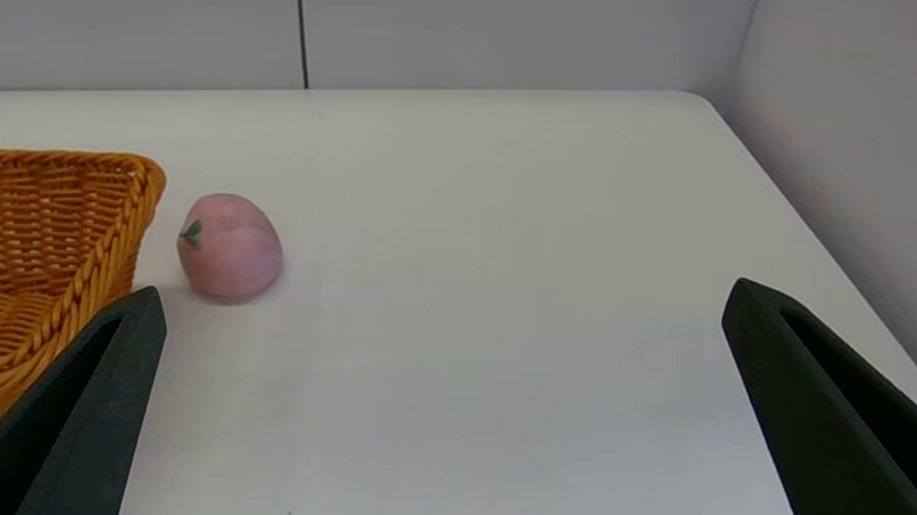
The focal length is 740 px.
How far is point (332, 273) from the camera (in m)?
0.448
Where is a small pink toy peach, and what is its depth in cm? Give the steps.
Pixel: (231, 247)
Endpoints: (211, 195), (247, 302)
Apparent span = sqrt((247 - 211)**2 + (302 - 195)**2) = 113 px
Physical span ~ 6.5 cm
Distance = focal length * physical span / apparent span = 740 * 6.5 / 113 = 42.6 cm
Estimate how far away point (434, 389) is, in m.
0.368
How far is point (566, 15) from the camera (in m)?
0.633
